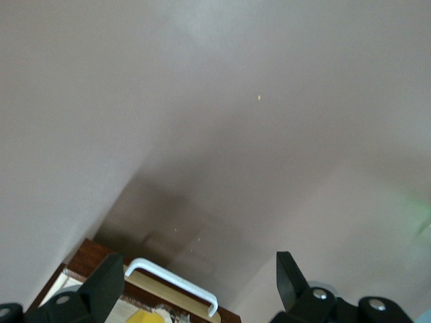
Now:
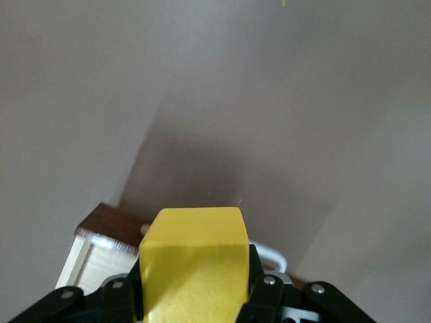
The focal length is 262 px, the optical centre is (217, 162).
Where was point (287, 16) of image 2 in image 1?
[260, 109]
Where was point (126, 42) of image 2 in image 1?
[126, 107]
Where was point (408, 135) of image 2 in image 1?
[341, 211]
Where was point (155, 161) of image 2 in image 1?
[134, 199]
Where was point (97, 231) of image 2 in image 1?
[79, 272]
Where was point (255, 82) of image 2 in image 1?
[226, 154]
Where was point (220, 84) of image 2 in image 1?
[197, 151]
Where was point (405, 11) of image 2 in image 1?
[353, 121]
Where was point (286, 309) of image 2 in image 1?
on the gripper
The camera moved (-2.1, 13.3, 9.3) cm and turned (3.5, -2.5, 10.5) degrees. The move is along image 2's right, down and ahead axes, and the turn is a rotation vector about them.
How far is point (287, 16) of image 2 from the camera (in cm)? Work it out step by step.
Same point in image 1: (260, 109)
Lens distortion: small
Corrected for the turn = (260, 109) rotated by (-3.5, 2.5, -10.5) degrees = (262, 117)
Parallax in y = 117 - 16 = 101 px
Pixels from centre = 117 - 162 = -45 px
Depth = (focal length · move down - pixels from centre · move ahead) / parallax = (262 · 13.3 - (-45) · 9.3) / 101 = (3484.6 - (-418.5)) / 101 = 3903.1 / 101 = 38.6 cm
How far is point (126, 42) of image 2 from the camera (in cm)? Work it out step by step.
Same point in image 1: (126, 107)
Lens distortion: small
Corrected for the turn = (126, 107) rotated by (-3.5, 2.5, -10.5) degrees = (133, 140)
Parallax in y = 140 - 42 = 98 px
Pixels from centre = 140 - 162 = -22 px
Depth = (focal length · move down - pixels from centre · move ahead) / parallax = (262 · 13.3 - (-22) · 9.3) / 98 = (3484.6 - (-204.6)) / 98 = 3689.2 / 98 = 37.6 cm
